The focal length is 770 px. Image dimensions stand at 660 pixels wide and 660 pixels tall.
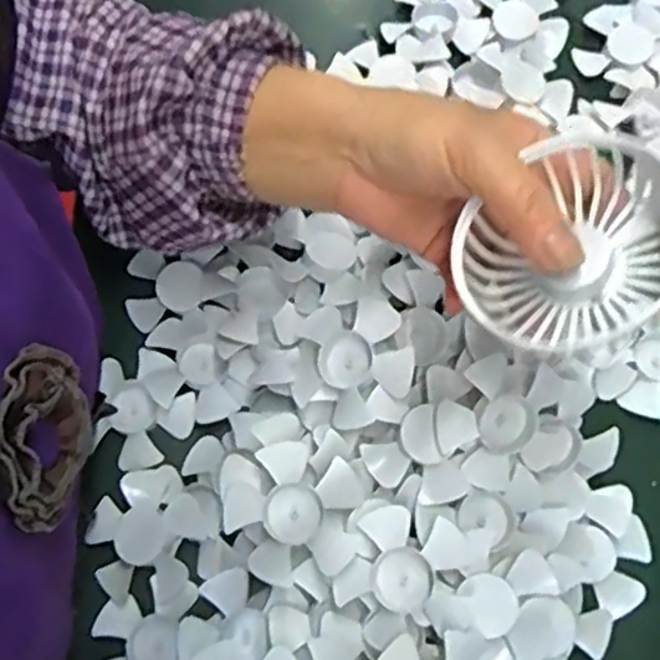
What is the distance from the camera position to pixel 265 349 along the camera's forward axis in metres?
0.45

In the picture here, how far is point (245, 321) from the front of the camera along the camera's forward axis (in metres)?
0.44

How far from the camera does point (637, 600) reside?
42.4 cm

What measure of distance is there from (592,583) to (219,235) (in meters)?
0.28

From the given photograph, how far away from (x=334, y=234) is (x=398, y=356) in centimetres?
10.1

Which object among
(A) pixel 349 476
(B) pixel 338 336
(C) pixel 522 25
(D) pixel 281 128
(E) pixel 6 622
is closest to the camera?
(E) pixel 6 622

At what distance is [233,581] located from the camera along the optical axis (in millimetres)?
412

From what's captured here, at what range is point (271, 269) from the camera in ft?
1.54

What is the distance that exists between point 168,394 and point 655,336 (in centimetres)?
29.6

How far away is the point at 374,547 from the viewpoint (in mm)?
402

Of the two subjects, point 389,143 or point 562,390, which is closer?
point 389,143

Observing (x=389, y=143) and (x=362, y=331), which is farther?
(x=362, y=331)

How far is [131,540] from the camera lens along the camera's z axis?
1.373 feet

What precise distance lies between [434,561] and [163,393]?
0.18 metres

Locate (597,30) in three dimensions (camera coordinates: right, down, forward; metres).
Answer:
(0.185, -0.208, 0.562)

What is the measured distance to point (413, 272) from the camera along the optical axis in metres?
0.43

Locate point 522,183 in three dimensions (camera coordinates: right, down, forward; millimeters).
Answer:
(73, -55, 301)

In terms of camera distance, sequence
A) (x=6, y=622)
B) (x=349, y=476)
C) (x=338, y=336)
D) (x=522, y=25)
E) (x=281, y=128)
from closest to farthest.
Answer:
(x=6, y=622)
(x=281, y=128)
(x=349, y=476)
(x=338, y=336)
(x=522, y=25)

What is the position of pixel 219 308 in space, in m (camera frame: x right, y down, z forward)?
(-0.069, -0.012, 0.474)

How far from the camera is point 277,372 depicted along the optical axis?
17.06 inches

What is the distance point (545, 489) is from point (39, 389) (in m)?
0.27

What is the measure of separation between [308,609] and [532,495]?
0.14m

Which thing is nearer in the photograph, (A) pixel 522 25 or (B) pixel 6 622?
(B) pixel 6 622
